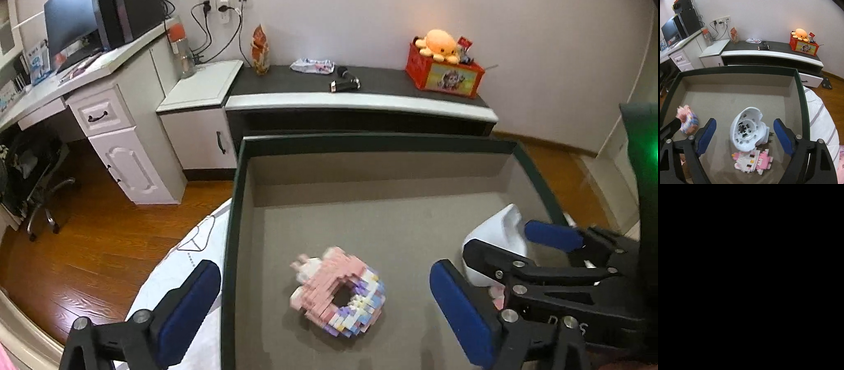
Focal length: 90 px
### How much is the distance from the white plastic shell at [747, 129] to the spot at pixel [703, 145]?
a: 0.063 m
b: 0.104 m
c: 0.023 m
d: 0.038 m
a: 0.063 m

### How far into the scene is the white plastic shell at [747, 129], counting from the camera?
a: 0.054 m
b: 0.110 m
b: 0.110 m

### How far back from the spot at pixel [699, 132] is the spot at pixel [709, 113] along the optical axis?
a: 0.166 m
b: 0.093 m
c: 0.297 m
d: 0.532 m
b: 0.093 m

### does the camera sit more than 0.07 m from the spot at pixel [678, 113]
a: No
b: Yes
b: Yes

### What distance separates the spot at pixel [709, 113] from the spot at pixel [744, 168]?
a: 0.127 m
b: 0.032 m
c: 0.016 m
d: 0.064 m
a: 0.127 m

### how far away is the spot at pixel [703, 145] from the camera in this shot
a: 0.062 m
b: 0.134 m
a: 0.062 m

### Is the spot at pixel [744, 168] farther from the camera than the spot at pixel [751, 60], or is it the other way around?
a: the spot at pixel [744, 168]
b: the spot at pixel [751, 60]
b: the spot at pixel [751, 60]

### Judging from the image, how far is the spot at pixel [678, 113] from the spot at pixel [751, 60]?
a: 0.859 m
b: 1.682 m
a: 0.859 m

